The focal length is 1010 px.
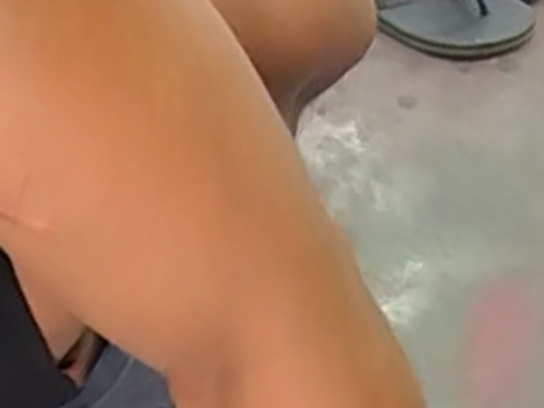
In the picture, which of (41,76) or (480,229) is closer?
(41,76)

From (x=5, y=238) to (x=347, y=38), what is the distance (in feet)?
0.67

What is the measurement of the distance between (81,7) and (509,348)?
53.5 centimetres

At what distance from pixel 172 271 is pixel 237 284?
2.0 cm

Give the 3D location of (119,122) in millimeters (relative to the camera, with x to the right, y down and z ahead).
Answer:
(-40, -22, 269)

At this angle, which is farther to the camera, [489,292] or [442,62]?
[442,62]

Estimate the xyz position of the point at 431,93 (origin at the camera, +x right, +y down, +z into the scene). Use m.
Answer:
(0.143, -0.100, 0.898)

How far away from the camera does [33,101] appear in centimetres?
25.8

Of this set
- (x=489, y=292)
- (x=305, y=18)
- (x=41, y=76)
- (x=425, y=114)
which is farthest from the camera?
(x=425, y=114)

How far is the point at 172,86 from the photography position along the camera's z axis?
279mm

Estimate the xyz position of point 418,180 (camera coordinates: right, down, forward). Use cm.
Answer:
(12.2, -1.9, 83.4)

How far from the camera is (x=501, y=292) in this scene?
2.478ft

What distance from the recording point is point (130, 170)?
0.27 m

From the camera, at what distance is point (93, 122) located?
0.27 metres

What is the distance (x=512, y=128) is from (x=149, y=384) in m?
0.39

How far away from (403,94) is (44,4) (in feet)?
2.21

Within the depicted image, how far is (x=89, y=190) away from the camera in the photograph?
0.891 ft

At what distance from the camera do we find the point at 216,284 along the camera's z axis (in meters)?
0.29

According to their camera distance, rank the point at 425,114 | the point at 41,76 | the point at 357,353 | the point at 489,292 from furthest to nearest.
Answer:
the point at 425,114 > the point at 489,292 > the point at 357,353 > the point at 41,76

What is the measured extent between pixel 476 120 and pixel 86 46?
2.144ft

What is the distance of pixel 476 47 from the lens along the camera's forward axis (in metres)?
0.92

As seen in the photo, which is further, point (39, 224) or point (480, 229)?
point (480, 229)

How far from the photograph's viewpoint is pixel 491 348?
0.72 m
